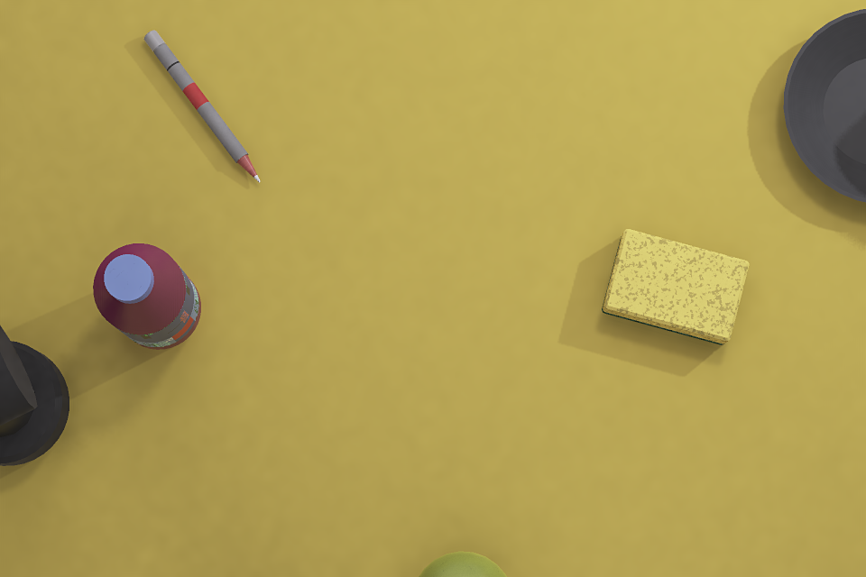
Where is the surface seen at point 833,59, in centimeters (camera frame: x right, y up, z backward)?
(28.8, 16.5, -137.9)

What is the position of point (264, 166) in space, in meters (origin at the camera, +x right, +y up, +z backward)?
(-0.121, 0.088, -1.378)

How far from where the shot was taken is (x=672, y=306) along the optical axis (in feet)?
4.380

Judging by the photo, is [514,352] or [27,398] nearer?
[27,398]

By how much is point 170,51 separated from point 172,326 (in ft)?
0.711

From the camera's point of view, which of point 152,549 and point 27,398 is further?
point 152,549

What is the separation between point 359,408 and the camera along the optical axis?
1.352 meters

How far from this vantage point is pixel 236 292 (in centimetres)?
136.5

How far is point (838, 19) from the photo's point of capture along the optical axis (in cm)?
137.0

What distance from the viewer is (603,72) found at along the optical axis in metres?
1.388

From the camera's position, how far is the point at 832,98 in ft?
4.528

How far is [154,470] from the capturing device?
134.6 cm

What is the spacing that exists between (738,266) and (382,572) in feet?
1.072

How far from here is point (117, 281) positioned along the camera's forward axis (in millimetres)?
1221

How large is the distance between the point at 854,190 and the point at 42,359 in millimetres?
579

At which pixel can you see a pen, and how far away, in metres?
(199, 102), 1.374 metres

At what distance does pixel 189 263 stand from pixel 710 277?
1.206 feet

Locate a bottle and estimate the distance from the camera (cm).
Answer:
(147, 296), 123.3 cm
